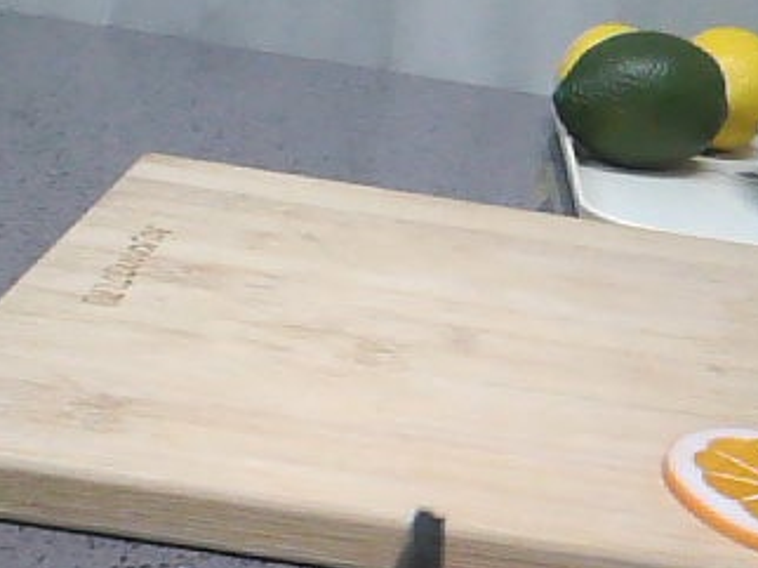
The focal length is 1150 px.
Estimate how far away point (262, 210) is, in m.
0.417
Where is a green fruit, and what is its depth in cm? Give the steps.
Pixel: (639, 100)
Edge pixels: (587, 52), (703, 148)
Apparent size = sqrt((703 - 587)^2 + (148 - 52)^2) = 151 px
Actual size: about 7.6 cm
Depth = focal length * actual size / apparent size = 1150 * 7.6 / 151 = 57.9 cm
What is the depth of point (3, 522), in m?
0.256
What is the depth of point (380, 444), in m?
0.277
